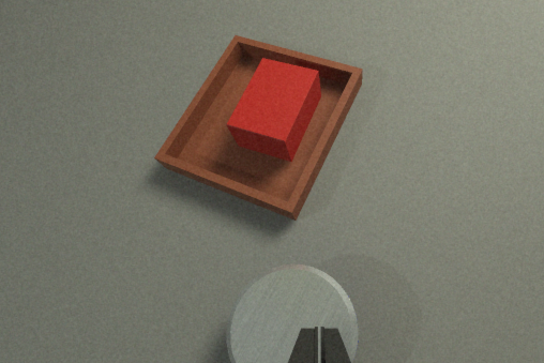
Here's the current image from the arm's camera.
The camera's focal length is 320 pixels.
Question: Robot, how far are your fingertips from the can at (280,321)? Tell me briefly.
Answer: Distance is 8.1 centimetres.

Question: Robot, how far are your fingertips from the block at (275,108)? Tell me briefly.
Answer: Distance is 19.1 centimetres.

Question: Robot, how far are your fingertips from the tray at (245,165)? Tell me briefly.
Answer: Distance is 19.0 centimetres.

Question: Robot, how far are your fingertips from point (23,341)? Tell me briefly.
Answer: Distance is 26.7 centimetres.

Question: Robot, how far are your fingertips from point (463,316)? Tell me briefly.
Answer: Distance is 14.4 centimetres.

